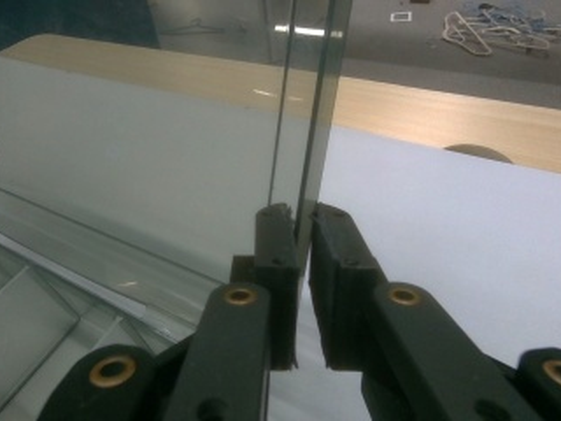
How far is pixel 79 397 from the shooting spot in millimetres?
47

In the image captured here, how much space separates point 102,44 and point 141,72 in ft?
0.06

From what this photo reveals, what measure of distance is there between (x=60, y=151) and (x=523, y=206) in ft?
0.69

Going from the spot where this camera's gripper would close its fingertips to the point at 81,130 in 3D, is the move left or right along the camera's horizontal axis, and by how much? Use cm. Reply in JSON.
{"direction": "left", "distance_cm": 7.9}

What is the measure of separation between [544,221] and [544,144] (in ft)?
0.31

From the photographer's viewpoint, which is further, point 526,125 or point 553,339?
point 526,125

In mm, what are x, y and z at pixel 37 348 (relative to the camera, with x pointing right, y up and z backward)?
(-98, -56, -148)

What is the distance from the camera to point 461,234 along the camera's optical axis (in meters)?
0.18

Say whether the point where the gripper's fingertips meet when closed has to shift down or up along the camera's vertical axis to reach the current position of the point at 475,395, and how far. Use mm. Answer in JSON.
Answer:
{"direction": "down", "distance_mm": 17}

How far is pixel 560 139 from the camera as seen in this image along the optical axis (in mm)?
250

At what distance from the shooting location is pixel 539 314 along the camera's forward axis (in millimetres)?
152

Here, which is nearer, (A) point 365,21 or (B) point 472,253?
(B) point 472,253

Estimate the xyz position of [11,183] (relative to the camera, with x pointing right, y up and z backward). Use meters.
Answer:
(-0.121, 0.012, -0.166)

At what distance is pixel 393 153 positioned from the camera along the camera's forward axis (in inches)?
8.82

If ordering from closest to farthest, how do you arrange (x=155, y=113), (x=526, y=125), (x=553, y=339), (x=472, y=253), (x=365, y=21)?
(x=155, y=113)
(x=553, y=339)
(x=472, y=253)
(x=526, y=125)
(x=365, y=21)

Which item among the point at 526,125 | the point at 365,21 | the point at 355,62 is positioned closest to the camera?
the point at 526,125

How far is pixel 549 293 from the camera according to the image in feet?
0.52

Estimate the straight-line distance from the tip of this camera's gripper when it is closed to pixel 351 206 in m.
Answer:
0.09

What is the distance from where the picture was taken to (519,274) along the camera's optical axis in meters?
0.16

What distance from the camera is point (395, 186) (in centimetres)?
20.6

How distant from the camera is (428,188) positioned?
7.98 inches

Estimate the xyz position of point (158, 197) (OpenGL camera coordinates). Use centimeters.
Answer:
(-4.4, 0.5, -13.6)

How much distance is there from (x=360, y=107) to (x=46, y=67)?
0.22 metres

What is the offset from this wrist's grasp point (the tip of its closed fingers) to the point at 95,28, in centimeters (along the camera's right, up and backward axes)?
(-6.6, 6.8, -1.2)

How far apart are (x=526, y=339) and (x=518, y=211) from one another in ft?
0.22

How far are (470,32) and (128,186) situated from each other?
77.58 inches
